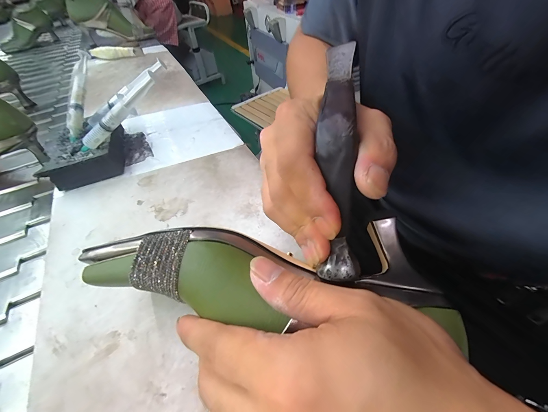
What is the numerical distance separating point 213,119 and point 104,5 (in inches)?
29.86

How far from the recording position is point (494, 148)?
0.636 feet

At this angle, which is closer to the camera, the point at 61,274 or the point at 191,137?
the point at 61,274

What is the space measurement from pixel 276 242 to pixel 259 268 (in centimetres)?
10.4

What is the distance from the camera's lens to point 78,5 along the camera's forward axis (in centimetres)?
77.5

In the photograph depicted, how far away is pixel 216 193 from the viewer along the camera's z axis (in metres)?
0.29

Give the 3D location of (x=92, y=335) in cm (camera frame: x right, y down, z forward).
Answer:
(-14.1, 10.1, 19.1)

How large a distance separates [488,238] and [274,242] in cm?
19.4

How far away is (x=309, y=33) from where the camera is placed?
1.122ft

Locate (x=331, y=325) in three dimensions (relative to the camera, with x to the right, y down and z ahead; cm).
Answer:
(2.4, 5.1, 10.4)

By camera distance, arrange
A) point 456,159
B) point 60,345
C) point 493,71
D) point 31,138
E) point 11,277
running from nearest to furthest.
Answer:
point 493,71 < point 60,345 < point 456,159 < point 11,277 < point 31,138

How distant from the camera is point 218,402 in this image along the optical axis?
0.12 metres

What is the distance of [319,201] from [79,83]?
15.93 inches

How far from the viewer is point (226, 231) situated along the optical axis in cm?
16.3

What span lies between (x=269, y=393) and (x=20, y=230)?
43.9 cm

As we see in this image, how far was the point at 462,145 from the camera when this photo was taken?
21.9 centimetres

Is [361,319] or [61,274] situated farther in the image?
[61,274]

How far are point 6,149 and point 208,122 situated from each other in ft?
1.07

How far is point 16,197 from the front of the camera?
15.86 inches

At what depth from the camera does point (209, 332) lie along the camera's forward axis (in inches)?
4.82

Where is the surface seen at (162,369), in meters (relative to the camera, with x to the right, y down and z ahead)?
(-0.079, 0.116, 0.173)

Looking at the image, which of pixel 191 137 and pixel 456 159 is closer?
pixel 456 159

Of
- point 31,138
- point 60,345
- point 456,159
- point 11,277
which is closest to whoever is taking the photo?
point 60,345
